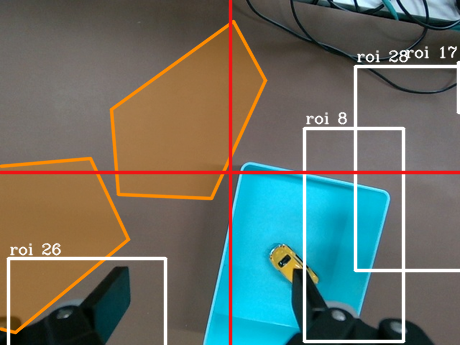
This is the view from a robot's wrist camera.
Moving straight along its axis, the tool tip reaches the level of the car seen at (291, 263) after 30.9 cm.
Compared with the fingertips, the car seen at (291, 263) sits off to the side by 11.9 cm right.
